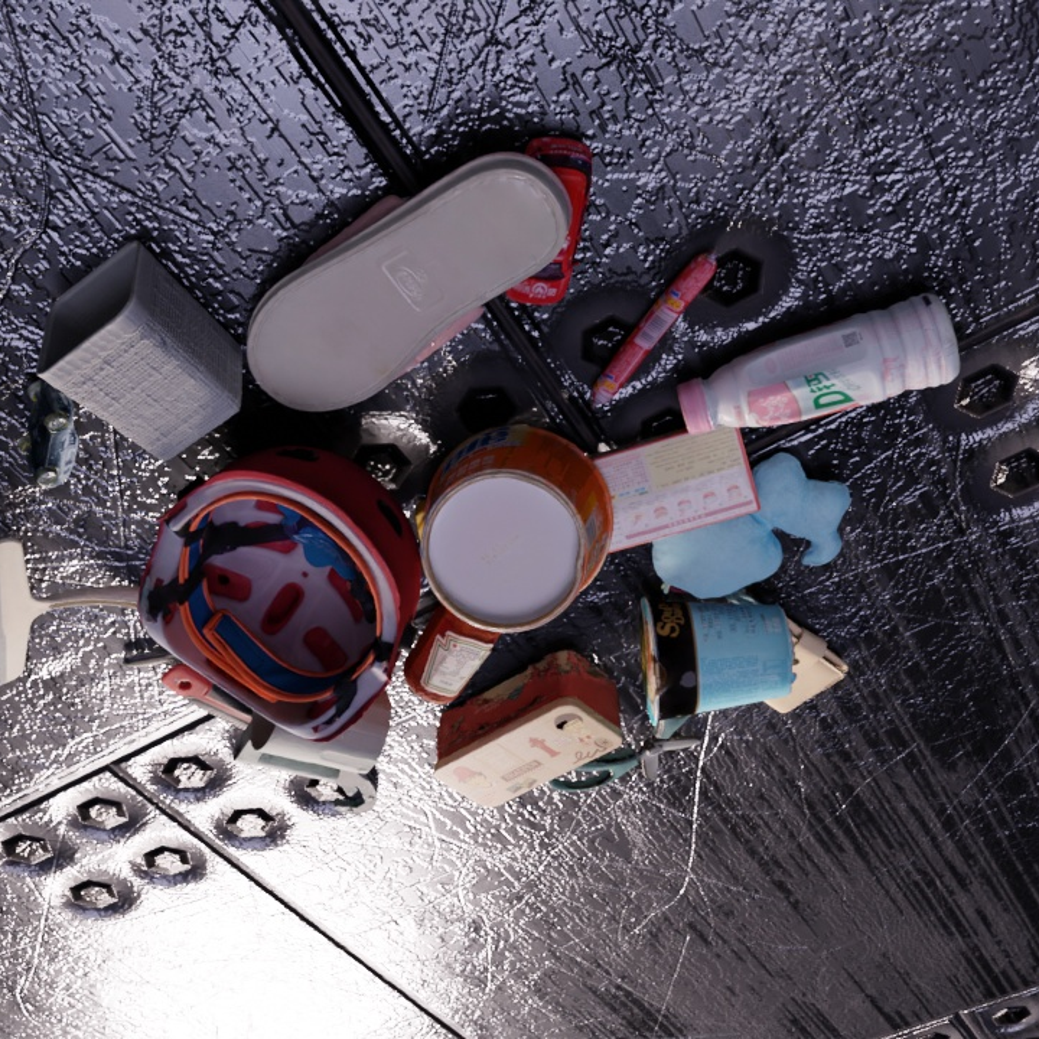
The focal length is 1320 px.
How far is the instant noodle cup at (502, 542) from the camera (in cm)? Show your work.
Opposite edges: (514, 425), (514, 633)
Physical size ~ 15.6 cm
Apparent size = 633 - 425 = 208 px
Distance from the camera = focal length * physical size / apparent size = 1320 * 15.6 / 208 = 99.0 cm
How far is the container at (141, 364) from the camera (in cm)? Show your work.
Opposite edges: (69, 287), (207, 433)
Physical size ~ 14.0 cm
Apparent size = sqrt((207 - 69)**2 + (433 - 287)**2) = 201 px
Distance from the camera = focal length * physical size / apparent size = 1320 * 14.0 / 201 = 91.9 cm
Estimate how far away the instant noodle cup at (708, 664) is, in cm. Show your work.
Opposite edges: (642, 661), (793, 661)
Physical size ~ 13.0 cm
Apparent size = 793 - 642 = 151 px
Distance from the camera = focal length * physical size / apparent size = 1320 * 13.0 / 151 = 113.6 cm
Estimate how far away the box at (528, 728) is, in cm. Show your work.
Opposite edges: (433, 776), (615, 684)
Physical size ~ 18.7 cm
Apparent size = sqrt((615 - 433)**2 + (776 - 684)**2) = 204 px
Distance from the camera = focal length * physical size / apparent size = 1320 * 18.7 / 204 = 121.0 cm
